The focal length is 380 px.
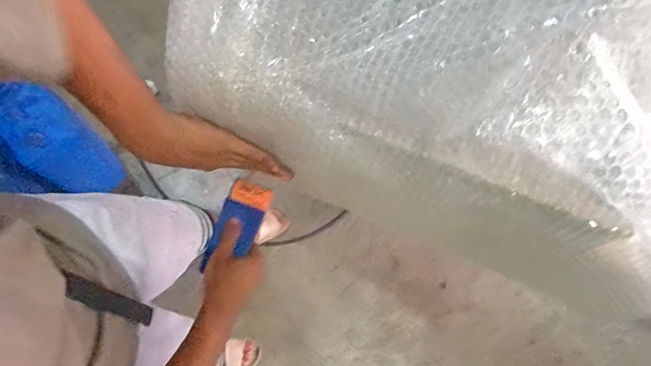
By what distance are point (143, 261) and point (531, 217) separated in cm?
53.4

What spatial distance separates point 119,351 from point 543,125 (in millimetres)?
503

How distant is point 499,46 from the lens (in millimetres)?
284

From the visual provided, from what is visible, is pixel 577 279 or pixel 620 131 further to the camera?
pixel 577 279

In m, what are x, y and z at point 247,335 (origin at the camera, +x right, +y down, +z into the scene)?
(-0.257, 0.501, 1.254)

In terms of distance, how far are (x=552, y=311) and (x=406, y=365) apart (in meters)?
0.548

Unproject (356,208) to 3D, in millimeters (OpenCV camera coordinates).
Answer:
(111, 91, 1359)

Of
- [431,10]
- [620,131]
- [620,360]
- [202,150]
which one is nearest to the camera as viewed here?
[620,131]

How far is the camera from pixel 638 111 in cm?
27.3

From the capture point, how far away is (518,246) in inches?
17.23

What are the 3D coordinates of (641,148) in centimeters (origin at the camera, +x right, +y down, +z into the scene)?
(22.5, -2.4, 27.3)

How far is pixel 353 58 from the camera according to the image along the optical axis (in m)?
0.339

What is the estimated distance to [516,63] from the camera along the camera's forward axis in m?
0.285

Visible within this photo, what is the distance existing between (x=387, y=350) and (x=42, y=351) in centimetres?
111.1

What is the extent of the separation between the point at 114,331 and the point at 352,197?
38.50 inches

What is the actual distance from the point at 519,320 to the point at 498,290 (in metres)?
0.119

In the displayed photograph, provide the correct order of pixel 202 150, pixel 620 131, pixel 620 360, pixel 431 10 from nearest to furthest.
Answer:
1. pixel 620 131
2. pixel 431 10
3. pixel 202 150
4. pixel 620 360

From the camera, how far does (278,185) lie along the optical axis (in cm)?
132.6

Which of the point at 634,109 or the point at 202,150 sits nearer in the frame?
the point at 634,109

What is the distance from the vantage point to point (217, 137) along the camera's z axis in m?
0.434

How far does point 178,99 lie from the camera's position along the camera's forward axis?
390 mm

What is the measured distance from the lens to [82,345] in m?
0.412

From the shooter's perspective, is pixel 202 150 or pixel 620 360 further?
pixel 620 360
